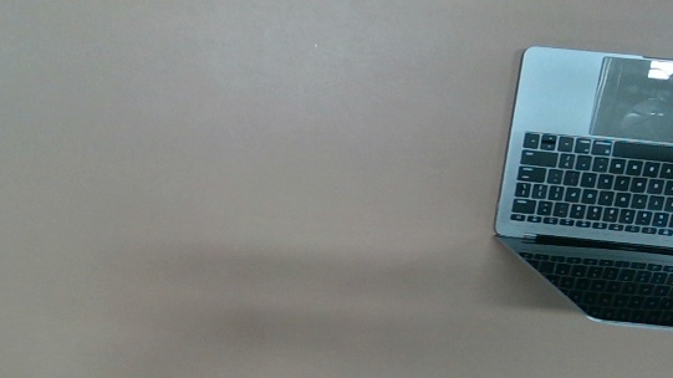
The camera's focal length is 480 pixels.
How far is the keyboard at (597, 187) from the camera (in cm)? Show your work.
Physical size ≈ 9.9 cm
Edge pixels: (593, 228), (602, 140)
Size in pixels = √((602 − 593)² + (228 − 140)²) = 88 px
Distance = focal length × physical size / size in pixels = 480 × 9.9 / 88 = 54.0 cm
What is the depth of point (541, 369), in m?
0.584
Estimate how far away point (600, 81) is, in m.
0.519
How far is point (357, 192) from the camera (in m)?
0.555
